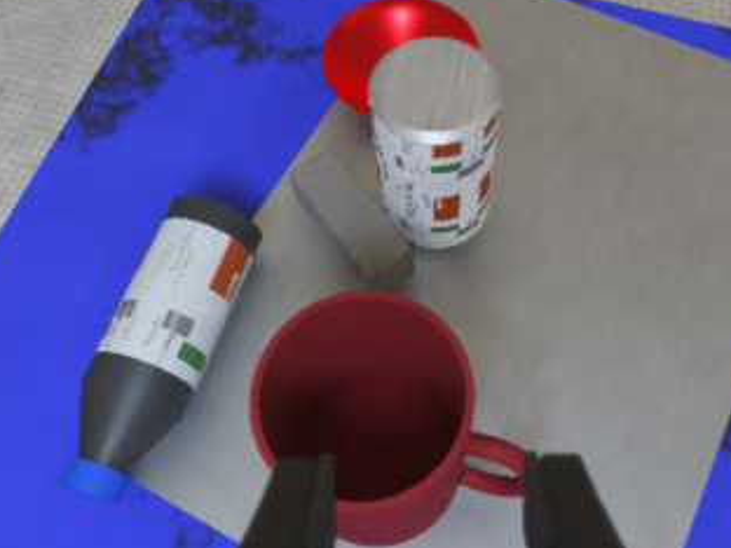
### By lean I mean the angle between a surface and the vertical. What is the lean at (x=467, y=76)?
90 degrees

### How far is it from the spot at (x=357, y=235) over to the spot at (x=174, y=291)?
10.2cm

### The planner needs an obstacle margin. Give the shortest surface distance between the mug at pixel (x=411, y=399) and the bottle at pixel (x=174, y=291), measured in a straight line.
5.5cm

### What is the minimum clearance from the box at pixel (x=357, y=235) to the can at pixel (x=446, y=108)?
0.5cm

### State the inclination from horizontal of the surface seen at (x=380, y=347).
88 degrees

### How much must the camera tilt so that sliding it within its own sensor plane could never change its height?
25 degrees

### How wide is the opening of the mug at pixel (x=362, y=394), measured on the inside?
8.6cm

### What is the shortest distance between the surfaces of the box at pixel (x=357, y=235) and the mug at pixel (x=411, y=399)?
4.4cm

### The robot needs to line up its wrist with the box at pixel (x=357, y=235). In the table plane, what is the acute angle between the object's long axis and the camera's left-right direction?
55 degrees

